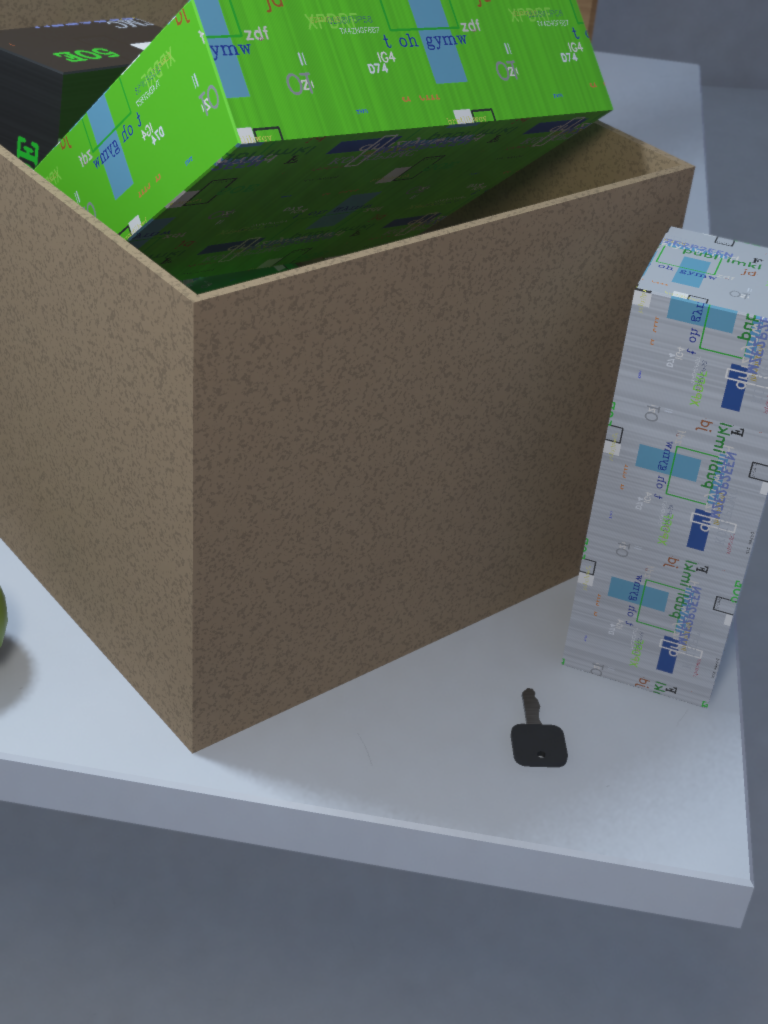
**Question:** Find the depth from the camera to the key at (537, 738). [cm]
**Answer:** Estimated at 66.2 centimetres.

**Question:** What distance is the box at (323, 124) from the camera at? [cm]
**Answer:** Approximately 56.0 centimetres.

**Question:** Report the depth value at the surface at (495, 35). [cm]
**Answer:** Close to 62.5 centimetres.

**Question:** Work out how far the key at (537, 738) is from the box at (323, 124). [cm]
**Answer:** I'd say 28.4 centimetres.

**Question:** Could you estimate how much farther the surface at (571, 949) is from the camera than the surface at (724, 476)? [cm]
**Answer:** Around 99.2 centimetres deeper.

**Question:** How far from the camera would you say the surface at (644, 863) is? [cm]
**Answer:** I'd say 61.1 centimetres.

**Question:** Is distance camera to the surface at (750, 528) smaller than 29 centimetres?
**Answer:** No.

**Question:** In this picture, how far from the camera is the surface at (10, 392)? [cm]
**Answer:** I'd estimate 68.0 centimetres.

